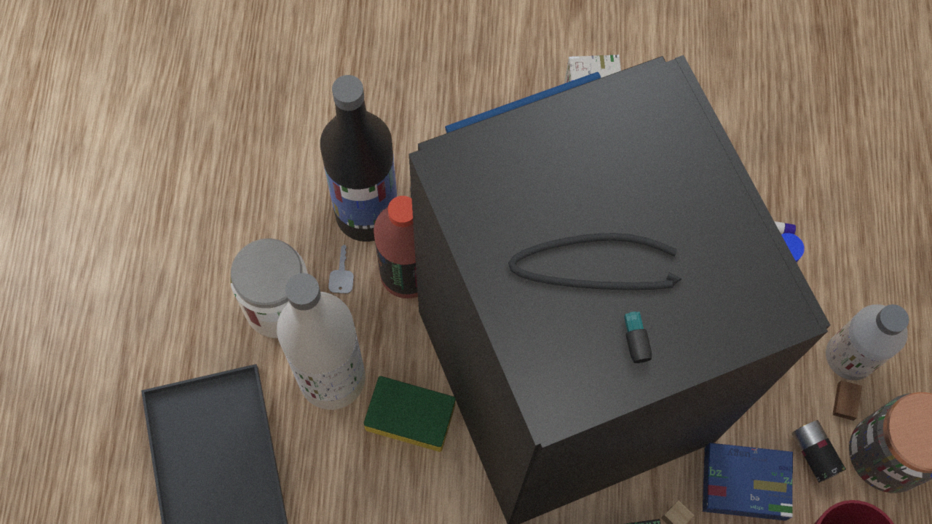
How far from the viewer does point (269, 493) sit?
128.4 cm

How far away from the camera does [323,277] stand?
137.8 centimetres

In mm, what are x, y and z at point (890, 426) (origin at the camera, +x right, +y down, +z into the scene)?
(436, 170, 1206)

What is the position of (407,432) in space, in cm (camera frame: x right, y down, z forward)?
(-6.4, 18.7, 128.2)

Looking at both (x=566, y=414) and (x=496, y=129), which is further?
(x=496, y=129)

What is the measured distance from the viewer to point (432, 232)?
3.309ft

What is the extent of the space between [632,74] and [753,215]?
0.528 feet

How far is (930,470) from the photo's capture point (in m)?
1.192

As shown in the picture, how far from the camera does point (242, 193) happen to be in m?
1.414

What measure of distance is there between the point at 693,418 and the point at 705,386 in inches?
5.87

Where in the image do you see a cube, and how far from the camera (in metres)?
(677, 514), 1.264 metres

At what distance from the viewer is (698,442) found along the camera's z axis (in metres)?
1.256

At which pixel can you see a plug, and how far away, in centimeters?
(637, 338), 90.8 centimeters

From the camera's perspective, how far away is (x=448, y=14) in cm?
150.9

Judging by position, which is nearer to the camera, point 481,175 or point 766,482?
point 481,175

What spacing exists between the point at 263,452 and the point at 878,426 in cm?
66.0

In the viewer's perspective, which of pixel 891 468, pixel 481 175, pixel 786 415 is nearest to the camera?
pixel 481 175

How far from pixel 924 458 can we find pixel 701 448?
9.27 inches

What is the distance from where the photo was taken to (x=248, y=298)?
1.244 metres
